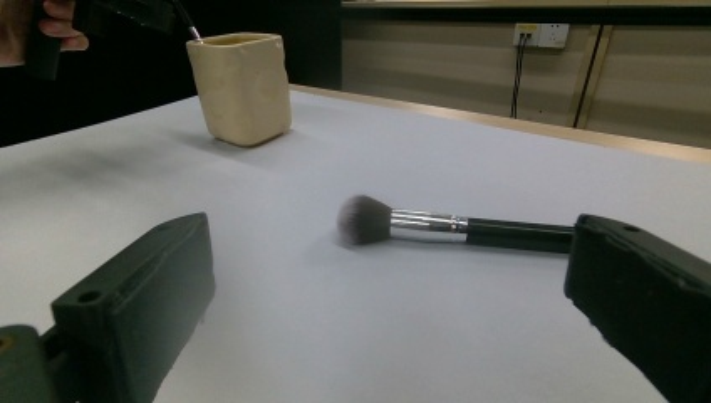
The breadth of the thin dark brush is about 34 mm.
Edge to edge, the beige cup spans 96 mm.
In the depth comparison of the thin dark brush and the beige cup, the closer one is the thin dark brush.
